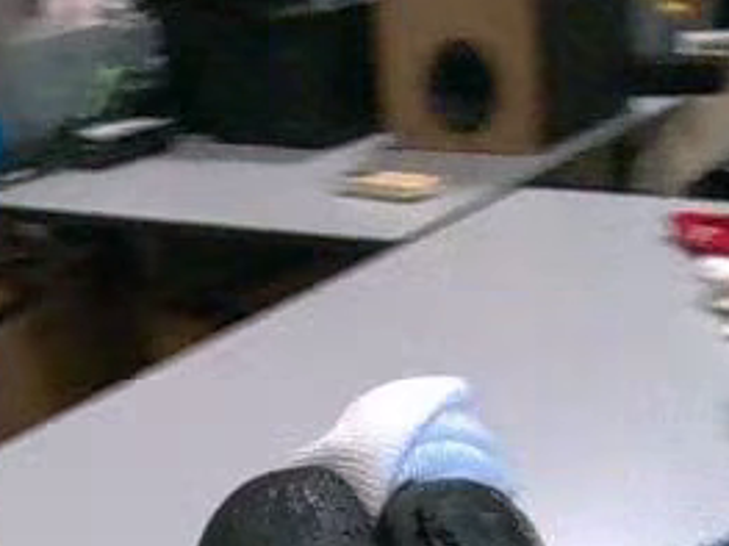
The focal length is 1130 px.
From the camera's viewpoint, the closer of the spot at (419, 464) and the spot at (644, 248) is the spot at (419, 464).
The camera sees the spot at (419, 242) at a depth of 1.036 m.
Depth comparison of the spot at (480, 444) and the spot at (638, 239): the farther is the spot at (638, 239).
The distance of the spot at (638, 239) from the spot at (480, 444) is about 0.913 m.
